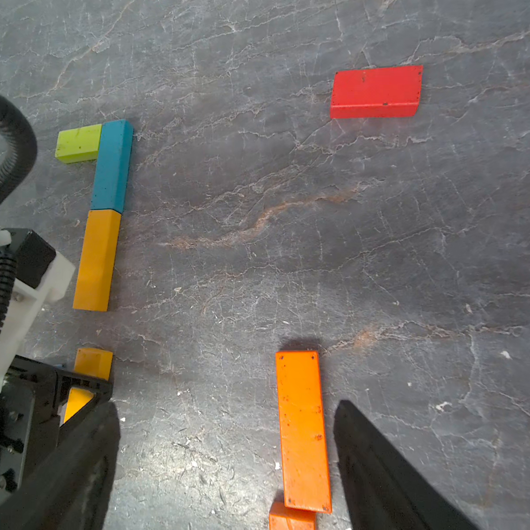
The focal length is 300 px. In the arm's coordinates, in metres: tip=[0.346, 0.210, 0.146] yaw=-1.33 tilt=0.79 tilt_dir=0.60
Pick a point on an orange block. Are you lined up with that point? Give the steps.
Orange block: at (297, 365)
Going straight down, the gripper lands at: (285, 382)
Error right in the picture ~ 0.009 m
Error up in the picture ~ 0.010 m
Picture right, in the arm's axes = (cos(yaw), sin(yaw)) = (cos(-1.33), sin(-1.33)) = (0.238, -0.971)
Picture up, in the arm's axes = (-sin(yaw), cos(yaw)) = (0.971, 0.238)
Move = error right * picture right + error up * picture up = 0.009 * (0.238, -0.971) + 0.010 * (0.971, 0.238) = (0.012, -0.006) m
Target = tip + move = (0.346, 0.210) + (0.012, -0.006) = (0.358, 0.204) m
Length of the move = sqrt(0.012**2 + (-0.006)**2) = 0.013 m
Lined up (within 0.02 m)? 0.013 < 0.02, so yes
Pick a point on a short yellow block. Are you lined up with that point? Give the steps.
Short yellow block: at (94, 361)
Going straight down, the gripper lands at: (285, 382)
Error right in the picture ~ -0.168 m
Error up in the picture ~ 0.007 m
Picture right, in the arm's axes = (cos(yaw), sin(yaw)) = (cos(-1.33), sin(-1.33)) = (0.238, -0.971)
Picture up, in the arm's axes = (-sin(yaw), cos(yaw)) = (0.971, 0.238)
Move = error right * picture right + error up * picture up = -0.168 * (0.238, -0.971) + 0.007 * (0.971, 0.238) = (-0.033, 0.165) m
Target = tip + move = (0.346, 0.210) + (-0.033, 0.165) = (0.313, 0.375) m
Length of the move = sqrt((-0.033)**2 + 0.165**2) = 0.168 m
Lined up (within 0.02 m)? 0.168 >= 0.02, so no
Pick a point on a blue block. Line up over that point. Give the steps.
Blue block: at (117, 131)
Going straight down, the gripper lands at: (285, 382)
Error right in the picture ~ -0.160 m
Error up in the picture ~ 0.216 m
Picture right, in the arm's axes = (cos(yaw), sin(yaw)) = (cos(-1.33), sin(-1.33)) = (0.238, -0.971)
Picture up, in the arm's axes = (-sin(yaw), cos(yaw)) = (0.971, 0.238)
Move = error right * picture right + error up * picture up = -0.160 * (0.238, -0.971) + 0.216 * (0.971, 0.238) = (0.172, 0.207) m
Target = tip + move = (0.346, 0.210) + (0.172, 0.207) = (0.518, 0.417) m
Length of the move = sqrt(0.172**2 + 0.207**2) = 0.269 m
Lined up already (within 0.02 m)? 0.269 >= 0.02, so no
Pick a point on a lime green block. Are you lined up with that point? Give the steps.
Lime green block: at (76, 140)
Going straight down, the gripper lands at: (285, 382)
Error right in the picture ~ -0.214 m
Error up in the picture ~ 0.218 m
Picture right, in the arm's axes = (cos(yaw), sin(yaw)) = (cos(-1.33), sin(-1.33)) = (0.238, -0.971)
Picture up, in the arm's axes = (-sin(yaw), cos(yaw)) = (0.971, 0.238)
Move = error right * picture right + error up * picture up = -0.214 * (0.238, -0.971) + 0.218 * (0.971, 0.238) = (0.161, 0.260) m
Target = tip + move = (0.346, 0.210) + (0.161, 0.260) = (0.507, 0.470) m
Length of the move = sqrt(0.161**2 + 0.260**2) = 0.306 m
Lined up (within 0.02 m)? 0.306 >= 0.02, so no
